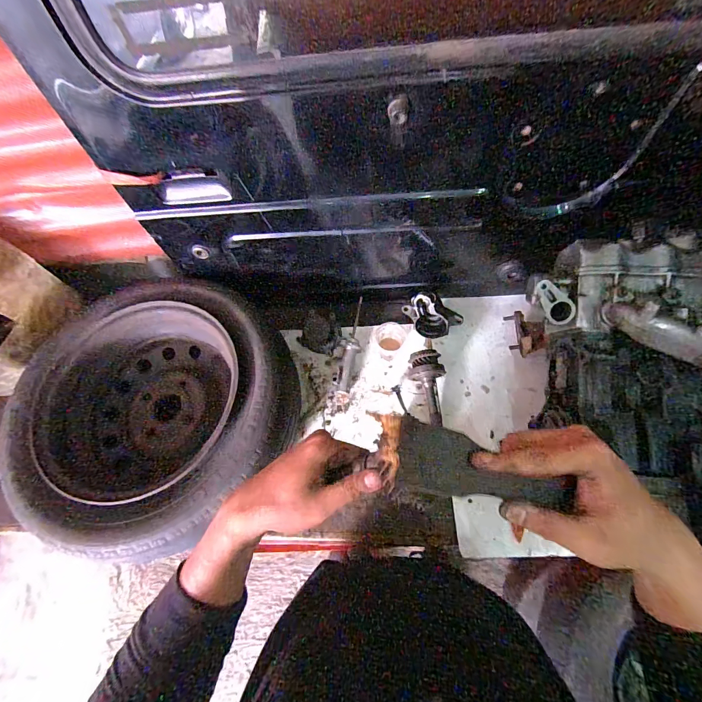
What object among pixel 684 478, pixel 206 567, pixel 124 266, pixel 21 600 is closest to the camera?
pixel 206 567

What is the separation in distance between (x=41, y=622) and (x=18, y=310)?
136.7 centimetres

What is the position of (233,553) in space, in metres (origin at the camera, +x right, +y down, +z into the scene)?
(-0.097, 0.168, 0.299)

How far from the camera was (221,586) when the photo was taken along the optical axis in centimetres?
30.3

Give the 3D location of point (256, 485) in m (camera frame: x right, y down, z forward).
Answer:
(-0.082, 0.117, 0.314)

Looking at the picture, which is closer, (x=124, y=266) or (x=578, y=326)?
(x=578, y=326)

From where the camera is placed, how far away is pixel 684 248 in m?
0.55

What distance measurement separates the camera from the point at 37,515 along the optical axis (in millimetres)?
588

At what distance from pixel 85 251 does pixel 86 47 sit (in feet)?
1.66

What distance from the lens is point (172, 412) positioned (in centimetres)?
78.0

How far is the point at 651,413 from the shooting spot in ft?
1.73

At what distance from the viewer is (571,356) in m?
0.59

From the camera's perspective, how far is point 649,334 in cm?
48.7

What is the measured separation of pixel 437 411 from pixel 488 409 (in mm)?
110

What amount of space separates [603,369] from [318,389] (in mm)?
547

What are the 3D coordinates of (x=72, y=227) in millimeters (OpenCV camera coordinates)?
(-601, -265, 777)

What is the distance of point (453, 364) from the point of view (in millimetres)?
824

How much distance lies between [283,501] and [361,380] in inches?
21.19

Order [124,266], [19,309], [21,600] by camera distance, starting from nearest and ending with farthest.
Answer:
[19,309], [124,266], [21,600]

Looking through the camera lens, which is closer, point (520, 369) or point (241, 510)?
point (241, 510)

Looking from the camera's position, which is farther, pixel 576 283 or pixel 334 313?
pixel 334 313

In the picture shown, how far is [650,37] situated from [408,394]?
669mm

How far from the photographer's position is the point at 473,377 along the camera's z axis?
0.81 metres
